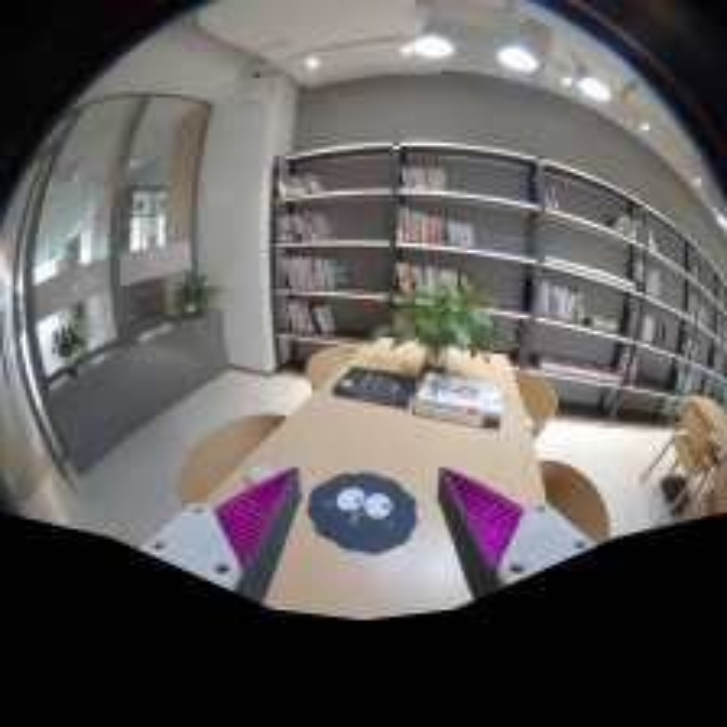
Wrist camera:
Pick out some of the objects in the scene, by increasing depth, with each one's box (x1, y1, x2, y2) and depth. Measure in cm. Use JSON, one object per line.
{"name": "small white object", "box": [143, 503, 243, 591], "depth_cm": 7.0}
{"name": "small white object", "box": [497, 503, 594, 584], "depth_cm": 7.0}
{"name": "black round placemat", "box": [308, 471, 415, 555], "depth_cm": 49.2}
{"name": "small white object", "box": [247, 464, 276, 487], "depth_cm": 54.3}
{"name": "wooden chair", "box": [179, 415, 286, 506], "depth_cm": 75.4}
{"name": "green potted plant", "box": [367, 282, 519, 370], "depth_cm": 91.5}
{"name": "black book", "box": [334, 367, 415, 409], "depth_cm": 91.8}
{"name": "wooden chair", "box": [513, 370, 558, 438], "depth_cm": 106.8}
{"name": "wooden chair", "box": [305, 347, 354, 389], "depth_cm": 133.4}
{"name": "green potted plant", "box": [172, 273, 221, 318], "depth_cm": 232.9}

